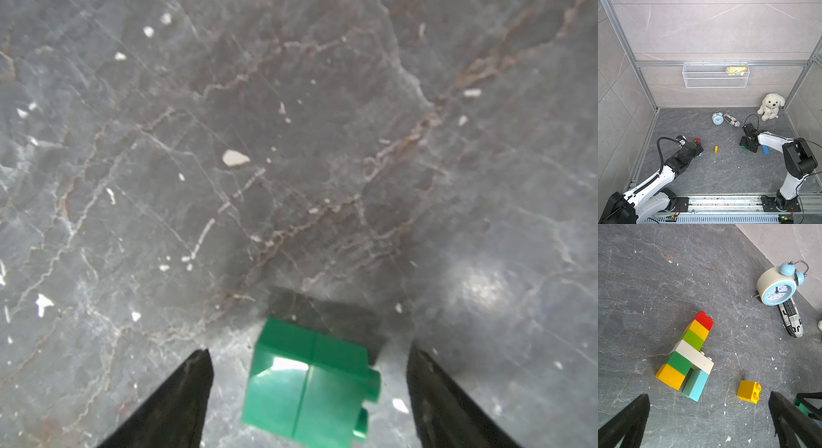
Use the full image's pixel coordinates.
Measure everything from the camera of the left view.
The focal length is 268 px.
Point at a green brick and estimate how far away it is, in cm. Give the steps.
Position in the image: (308, 384)
Opposite edges: (250, 368), (362, 405)
Span in the image = √((362 - 250)² + (405 - 368)²) = 118 px
Physical span ≈ 3.9 cm
Depth = focal length × physical span / span in the image = 268 × 3.9 / 118 = 8.9 cm
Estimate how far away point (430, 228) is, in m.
0.087
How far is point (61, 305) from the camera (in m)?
0.117
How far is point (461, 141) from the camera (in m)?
0.080
